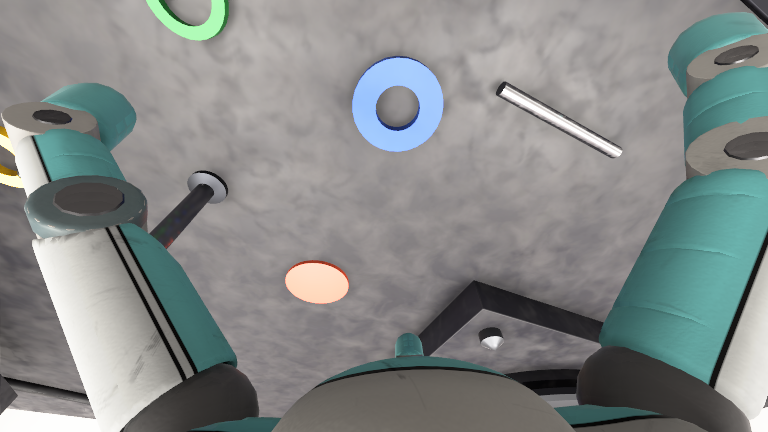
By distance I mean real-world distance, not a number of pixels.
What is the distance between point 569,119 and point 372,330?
462mm

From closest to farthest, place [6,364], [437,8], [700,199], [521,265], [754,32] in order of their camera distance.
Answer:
[700,199] < [754,32] < [437,8] < [521,265] < [6,364]

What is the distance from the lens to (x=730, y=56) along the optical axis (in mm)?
82

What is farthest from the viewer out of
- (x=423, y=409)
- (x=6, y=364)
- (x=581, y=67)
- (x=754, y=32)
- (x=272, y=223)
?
(x=6, y=364)

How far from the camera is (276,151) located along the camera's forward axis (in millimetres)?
317

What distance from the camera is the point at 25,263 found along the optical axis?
42.4cm

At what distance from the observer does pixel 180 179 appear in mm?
338

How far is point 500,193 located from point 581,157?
9.5 cm

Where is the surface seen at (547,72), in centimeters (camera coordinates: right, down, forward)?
(15.7, -13.8, 26.9)

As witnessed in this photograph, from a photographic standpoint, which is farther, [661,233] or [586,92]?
[586,92]

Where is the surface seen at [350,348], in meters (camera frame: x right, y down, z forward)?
(-0.070, 0.276, 0.585)

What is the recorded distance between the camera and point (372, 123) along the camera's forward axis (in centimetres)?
28.6

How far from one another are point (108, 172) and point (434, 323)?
511 mm

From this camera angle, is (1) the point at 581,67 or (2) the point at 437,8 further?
(1) the point at 581,67

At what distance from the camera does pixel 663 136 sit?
0.309 meters

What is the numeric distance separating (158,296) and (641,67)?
393mm

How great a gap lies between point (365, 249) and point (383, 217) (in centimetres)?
6.5

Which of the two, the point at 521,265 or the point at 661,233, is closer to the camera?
the point at 661,233

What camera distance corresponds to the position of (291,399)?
745 millimetres

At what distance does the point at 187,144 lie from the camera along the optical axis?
311 millimetres

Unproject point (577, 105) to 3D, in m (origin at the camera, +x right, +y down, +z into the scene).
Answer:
(0.199, -0.114, 0.288)

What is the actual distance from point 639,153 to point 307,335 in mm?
588

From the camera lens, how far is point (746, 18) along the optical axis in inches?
3.53
